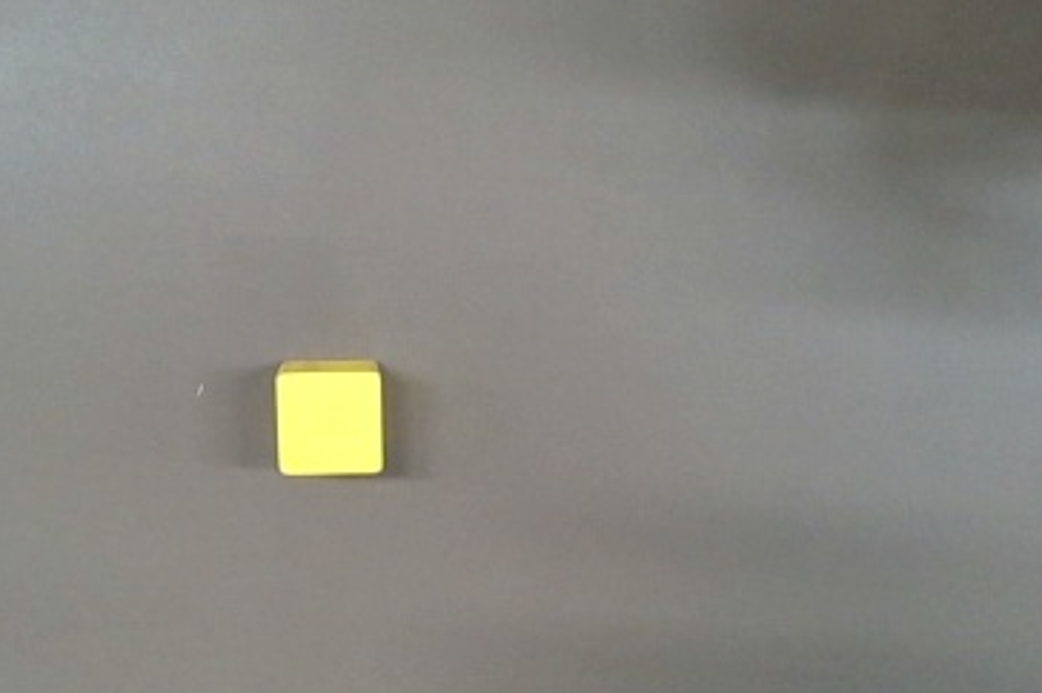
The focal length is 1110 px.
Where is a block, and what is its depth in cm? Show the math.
Location: (327, 422)
Opposite edges: (332, 359), (332, 476)
Span in the image = 476 - 359 = 117 px
Real span ≈ 5.7 cm
Distance from the camera = focal length * real span / span in the image = 1110 * 5.7 / 117 = 54.1 cm
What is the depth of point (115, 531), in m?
0.59
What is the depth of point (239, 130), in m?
0.56
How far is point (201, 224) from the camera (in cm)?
56.4
